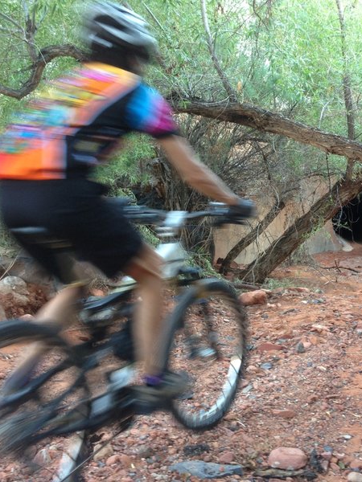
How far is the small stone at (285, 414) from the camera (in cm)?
347.1
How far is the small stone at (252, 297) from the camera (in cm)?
639.5
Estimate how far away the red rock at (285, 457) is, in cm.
294.9
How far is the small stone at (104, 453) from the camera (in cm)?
298.2
